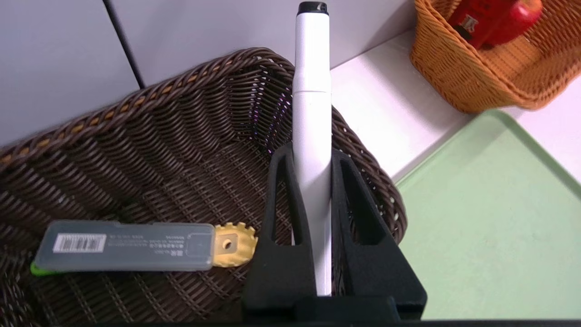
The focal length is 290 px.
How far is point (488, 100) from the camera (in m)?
0.36
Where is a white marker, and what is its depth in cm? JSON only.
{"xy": [312, 104], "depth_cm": 15.5}
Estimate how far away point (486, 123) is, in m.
0.41
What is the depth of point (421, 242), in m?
0.32
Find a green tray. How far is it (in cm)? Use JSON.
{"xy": [489, 218], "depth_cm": 34.8}
